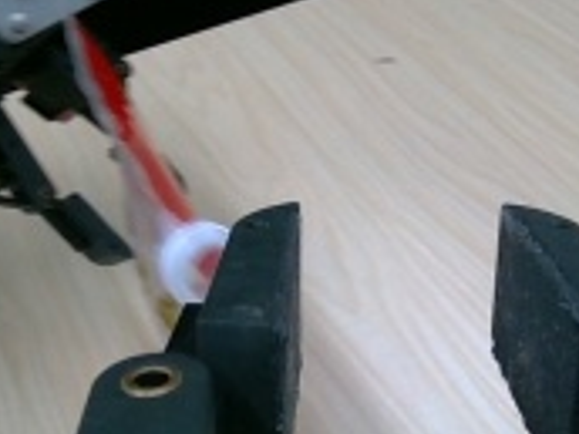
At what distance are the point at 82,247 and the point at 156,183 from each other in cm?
7.6

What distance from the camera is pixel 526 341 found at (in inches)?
3.52

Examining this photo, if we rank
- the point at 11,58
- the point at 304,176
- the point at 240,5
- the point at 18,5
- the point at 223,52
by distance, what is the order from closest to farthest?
the point at 18,5 < the point at 11,58 < the point at 304,176 < the point at 223,52 < the point at 240,5

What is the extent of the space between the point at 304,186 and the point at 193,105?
0.114m

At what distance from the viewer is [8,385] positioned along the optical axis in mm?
374

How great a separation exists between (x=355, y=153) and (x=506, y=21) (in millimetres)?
196

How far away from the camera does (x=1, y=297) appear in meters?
0.412

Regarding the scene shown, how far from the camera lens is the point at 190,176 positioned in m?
0.471

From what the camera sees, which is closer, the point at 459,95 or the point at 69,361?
the point at 69,361

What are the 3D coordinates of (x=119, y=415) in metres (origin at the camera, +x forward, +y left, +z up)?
(0.065, 0.015, -0.017)

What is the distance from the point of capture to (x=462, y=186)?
17.74 inches

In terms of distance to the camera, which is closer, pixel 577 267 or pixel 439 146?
pixel 577 267

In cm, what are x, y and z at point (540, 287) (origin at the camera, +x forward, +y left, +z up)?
(8.5, -3.0, -0.8)

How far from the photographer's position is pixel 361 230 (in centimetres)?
43.1

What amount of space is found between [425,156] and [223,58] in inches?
7.15

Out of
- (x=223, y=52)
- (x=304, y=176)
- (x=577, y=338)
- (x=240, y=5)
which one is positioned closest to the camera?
(x=577, y=338)

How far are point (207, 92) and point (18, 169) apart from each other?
0.235 meters

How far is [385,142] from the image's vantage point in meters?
0.482

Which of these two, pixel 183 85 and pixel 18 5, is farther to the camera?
pixel 183 85

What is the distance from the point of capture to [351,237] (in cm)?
42.8

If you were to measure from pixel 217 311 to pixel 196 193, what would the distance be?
388 millimetres

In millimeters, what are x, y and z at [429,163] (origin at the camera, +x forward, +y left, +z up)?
(466, -90, 35)

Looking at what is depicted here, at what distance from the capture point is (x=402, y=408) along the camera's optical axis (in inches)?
13.81
